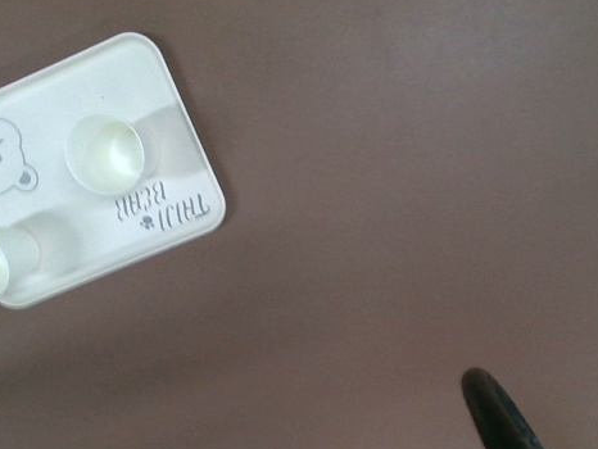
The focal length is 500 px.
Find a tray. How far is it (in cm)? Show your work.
Position in the image: (154, 89)
Edge pixels: (12, 82), (98, 277)
Size in pixels = √((98 − 12)² + (277 − 82)²) = 213 px
Real size ≈ 22.6 cm
Distance from the camera = focal length × real size ÷ size in pixels = 500 × 22.6 ÷ 213 = 53.1 cm
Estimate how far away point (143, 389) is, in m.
0.636
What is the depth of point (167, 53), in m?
0.521
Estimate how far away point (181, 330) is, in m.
0.613
